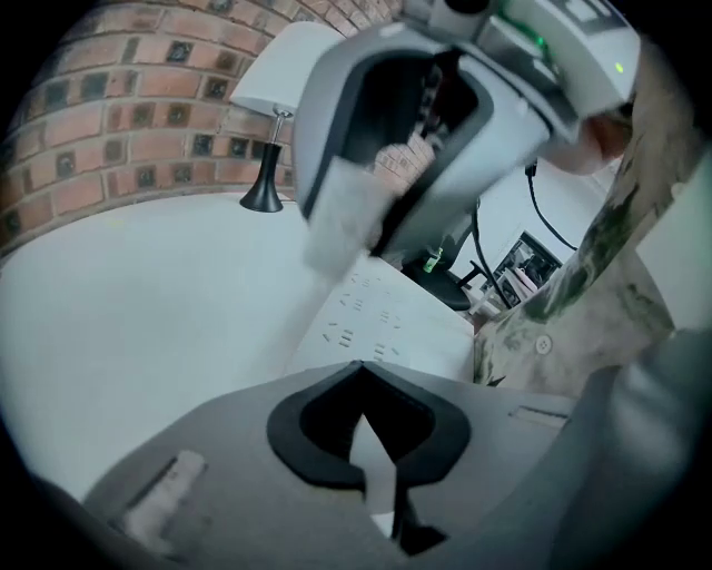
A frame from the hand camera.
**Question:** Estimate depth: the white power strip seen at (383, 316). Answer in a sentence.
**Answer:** The distance from the camera to the white power strip seen at (383, 316) is 0.20 m.

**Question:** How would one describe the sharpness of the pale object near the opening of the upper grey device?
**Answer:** Blurred

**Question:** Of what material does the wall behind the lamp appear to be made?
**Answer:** Brick

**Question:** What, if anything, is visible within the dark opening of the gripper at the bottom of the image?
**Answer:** A pale, pointed object

